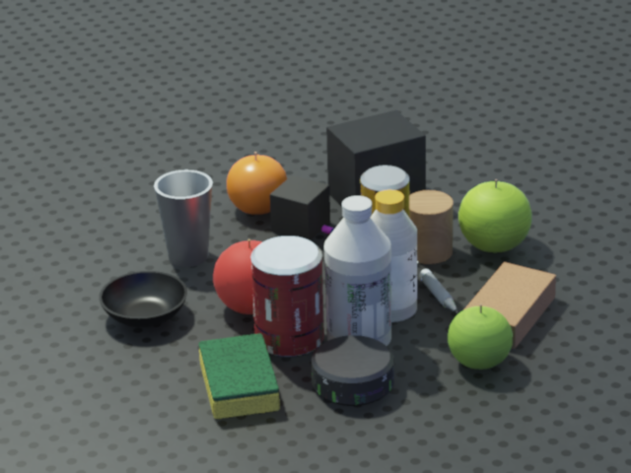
Q: Estimate depth: the box at (373, 150). (Unit: meters) A rough figure will do.
A: Roughly 2.2 meters
Q: camera to the sponge at (239, 376) distance pls
(Unit: meters) A rough figure will do.
A: Roughly 2.0 meters
Q: Need depth of the marker at (438, 290) from the camera. (Unit: meters) A rough figure will do.
A: Roughly 2.1 meters
